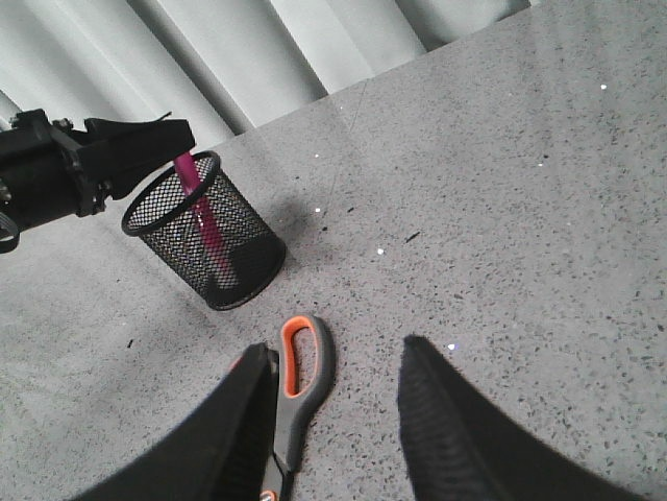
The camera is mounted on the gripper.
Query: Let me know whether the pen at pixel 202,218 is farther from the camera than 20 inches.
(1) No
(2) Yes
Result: (1) No
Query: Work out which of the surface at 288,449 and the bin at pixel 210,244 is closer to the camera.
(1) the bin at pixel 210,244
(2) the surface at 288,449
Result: (2) the surface at 288,449
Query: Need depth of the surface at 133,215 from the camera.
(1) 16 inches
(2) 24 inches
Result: (1) 16 inches
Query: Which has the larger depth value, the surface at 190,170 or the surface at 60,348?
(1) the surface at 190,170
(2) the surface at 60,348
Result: (2) the surface at 60,348
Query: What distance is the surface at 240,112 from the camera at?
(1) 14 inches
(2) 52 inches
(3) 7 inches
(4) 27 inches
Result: (4) 27 inches
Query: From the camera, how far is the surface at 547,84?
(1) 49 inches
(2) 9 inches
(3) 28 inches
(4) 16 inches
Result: (4) 16 inches
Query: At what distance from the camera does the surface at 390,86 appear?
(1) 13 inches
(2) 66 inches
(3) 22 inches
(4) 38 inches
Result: (3) 22 inches
